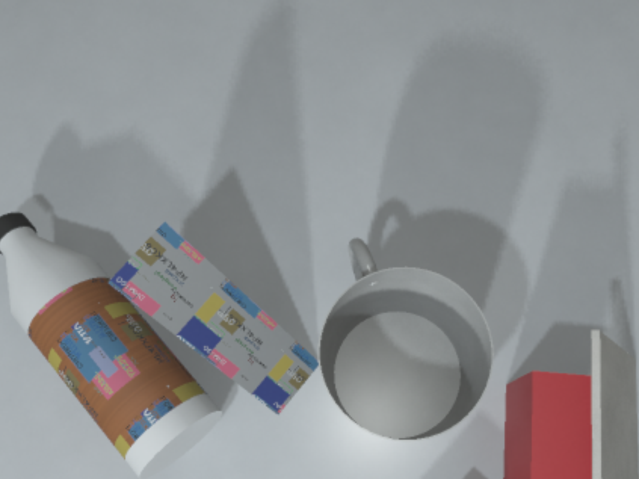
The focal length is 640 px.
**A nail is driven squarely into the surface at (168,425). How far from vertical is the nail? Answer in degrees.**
12

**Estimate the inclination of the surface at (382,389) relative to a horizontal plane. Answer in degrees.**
0

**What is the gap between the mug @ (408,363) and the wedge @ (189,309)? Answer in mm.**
10

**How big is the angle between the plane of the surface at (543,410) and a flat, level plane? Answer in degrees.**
0

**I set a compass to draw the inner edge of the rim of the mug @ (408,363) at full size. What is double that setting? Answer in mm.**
98

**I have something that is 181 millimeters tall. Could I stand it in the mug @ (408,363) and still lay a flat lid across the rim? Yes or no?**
no

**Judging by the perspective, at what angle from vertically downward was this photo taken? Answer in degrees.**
19

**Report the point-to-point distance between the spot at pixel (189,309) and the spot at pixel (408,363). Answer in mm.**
159

